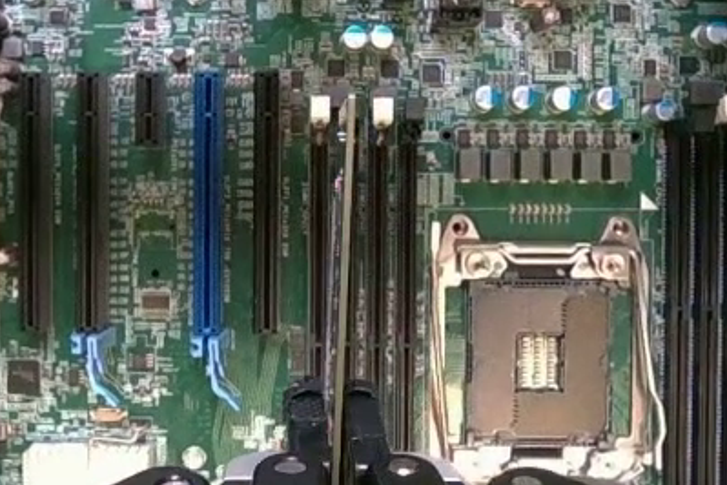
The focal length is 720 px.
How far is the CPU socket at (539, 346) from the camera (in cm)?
25.5
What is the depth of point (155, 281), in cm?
25.5
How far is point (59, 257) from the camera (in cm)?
25.4
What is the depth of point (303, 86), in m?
0.25
